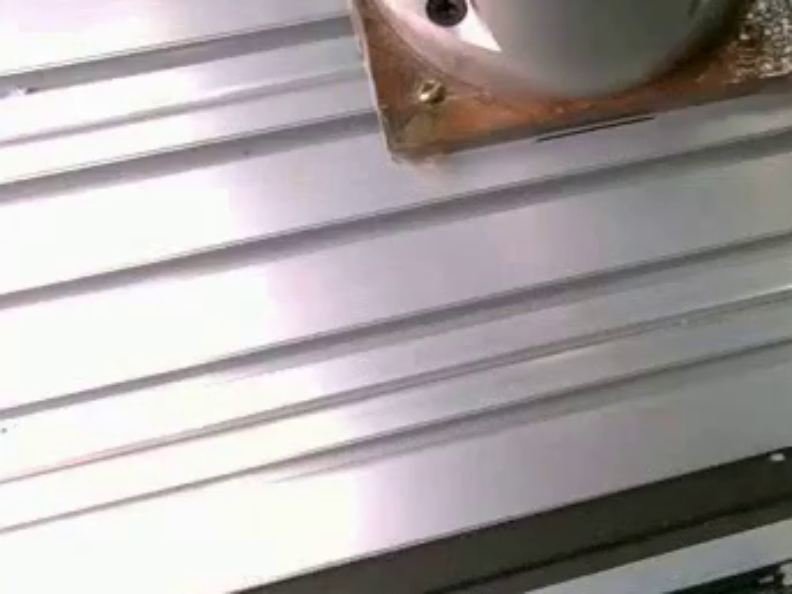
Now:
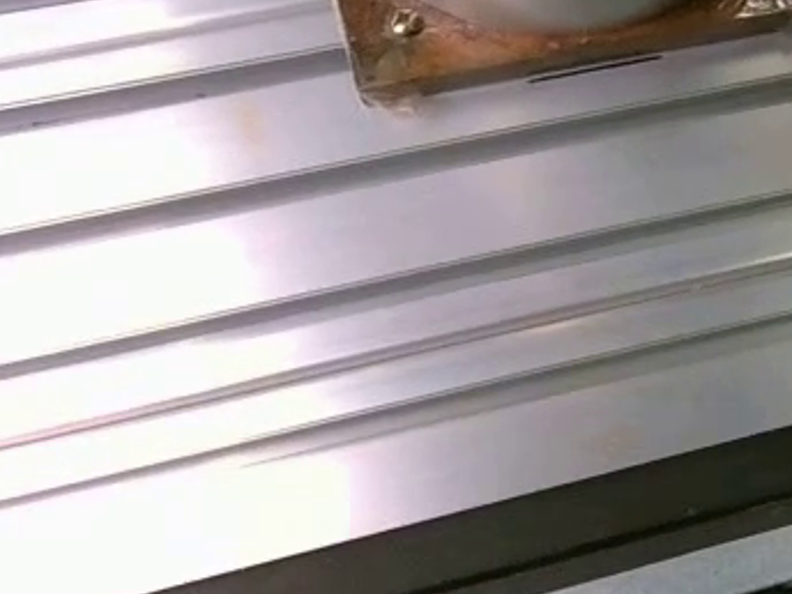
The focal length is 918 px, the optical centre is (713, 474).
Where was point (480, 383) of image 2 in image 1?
[494, 406]
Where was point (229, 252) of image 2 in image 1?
[275, 292]
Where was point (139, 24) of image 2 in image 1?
[196, 92]
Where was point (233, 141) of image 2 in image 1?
[274, 196]
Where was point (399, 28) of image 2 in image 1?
[424, 96]
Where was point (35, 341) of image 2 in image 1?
[109, 371]
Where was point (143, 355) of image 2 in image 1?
[202, 383]
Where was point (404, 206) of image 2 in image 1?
[427, 250]
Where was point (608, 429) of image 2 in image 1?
[607, 446]
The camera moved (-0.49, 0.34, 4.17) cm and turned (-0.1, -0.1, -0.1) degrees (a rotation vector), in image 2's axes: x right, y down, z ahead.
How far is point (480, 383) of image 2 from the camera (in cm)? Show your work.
Match in image 1: (494, 406)
Lens distortion: small
Corrected for the turn = (494, 406) rotated by (0.1, 0.1, 0.1) degrees = (496, 404)
Parallax in y = 404 - 383 = 21 px
Pixels from centre = 404 - 474 = -70 px
Depth = (focal length · move down - pixels from centre · move ahead) / parallax = (918 · 0.34 - (-70) · 4.17) / 21 = (312.12 - (-291.9)) / 21 = 604.02 / 21 = 28.8 cm
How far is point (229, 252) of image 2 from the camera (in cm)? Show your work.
Match in image 1: (275, 292)
Lens distortion: small
Corrected for the turn = (275, 292) rotated by (0.1, 0.1, 0.1) degrees = (277, 290)
Parallax in x = 277 - 229 = 48 px
Pixels from centre = 277 - 713 = -436 px
Depth = (focal length · move right - pixels from centre · move ahead) / parallax = (918 · (-0.49) - (-436) · 4.17) / 48 = (-449.82 - (-1818.12)) / 48 = 1368.3 / 48 = 28.5 cm
